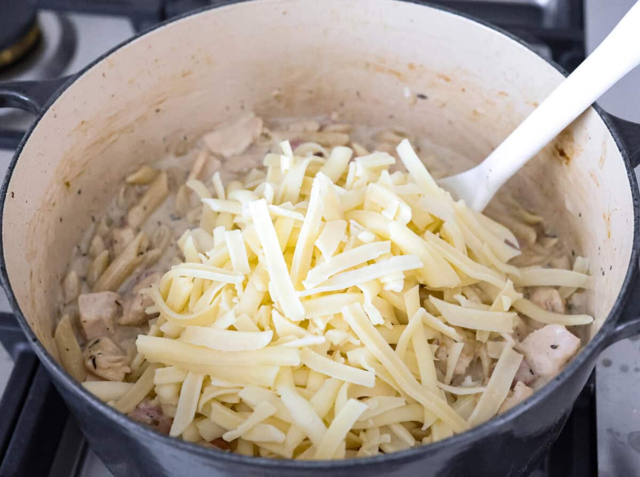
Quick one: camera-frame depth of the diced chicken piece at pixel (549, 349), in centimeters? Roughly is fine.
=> It's 42 centimetres away.
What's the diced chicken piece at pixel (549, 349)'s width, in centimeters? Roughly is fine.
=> About 2 centimetres.
